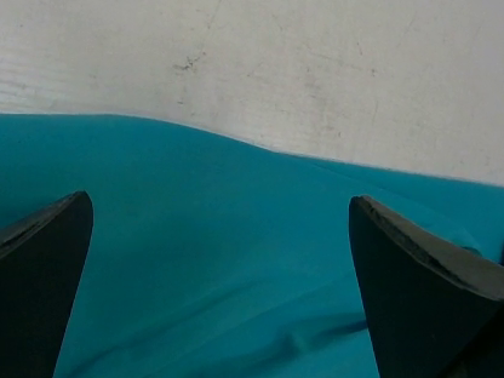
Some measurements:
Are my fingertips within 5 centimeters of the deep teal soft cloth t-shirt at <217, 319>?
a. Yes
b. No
b
